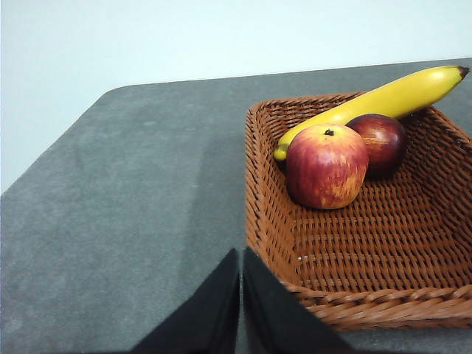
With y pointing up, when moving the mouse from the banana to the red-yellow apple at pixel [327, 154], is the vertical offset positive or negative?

negative

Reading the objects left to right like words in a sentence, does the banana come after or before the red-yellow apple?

after

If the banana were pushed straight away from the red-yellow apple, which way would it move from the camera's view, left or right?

right

